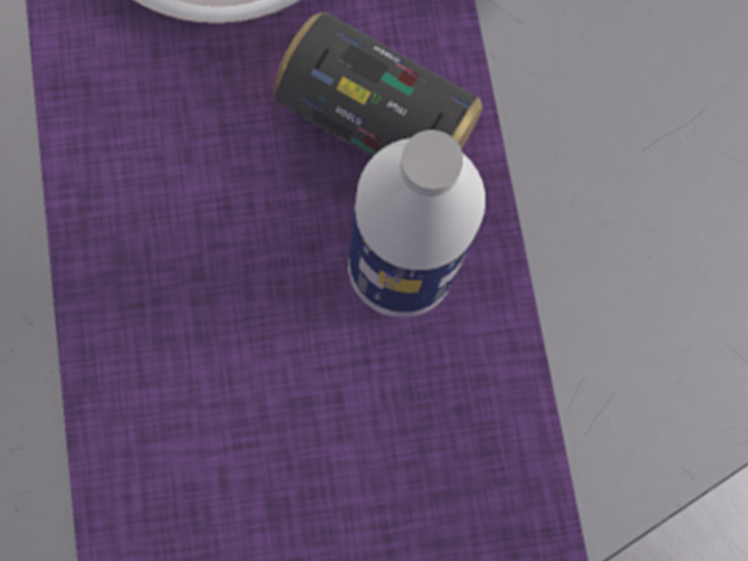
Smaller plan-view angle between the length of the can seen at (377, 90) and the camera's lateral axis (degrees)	31
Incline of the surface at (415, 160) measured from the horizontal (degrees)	0
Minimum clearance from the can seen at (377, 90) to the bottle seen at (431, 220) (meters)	0.012
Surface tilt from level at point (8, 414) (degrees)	0
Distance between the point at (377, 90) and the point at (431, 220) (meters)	0.160
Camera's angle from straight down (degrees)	14
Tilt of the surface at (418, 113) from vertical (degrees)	80
